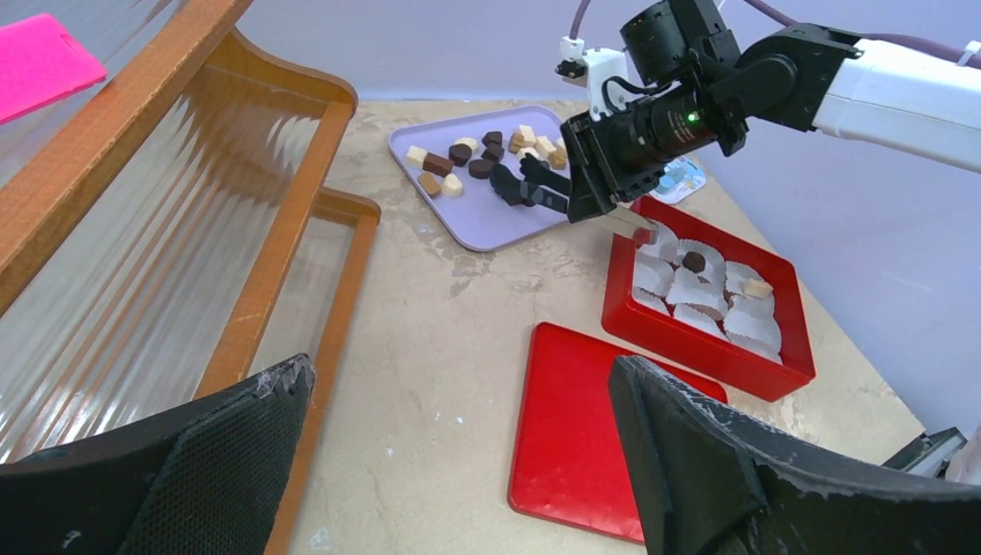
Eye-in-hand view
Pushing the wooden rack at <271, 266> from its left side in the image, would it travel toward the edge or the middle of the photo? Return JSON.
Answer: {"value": "the middle"}
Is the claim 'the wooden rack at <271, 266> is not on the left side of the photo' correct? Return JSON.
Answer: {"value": "no"}
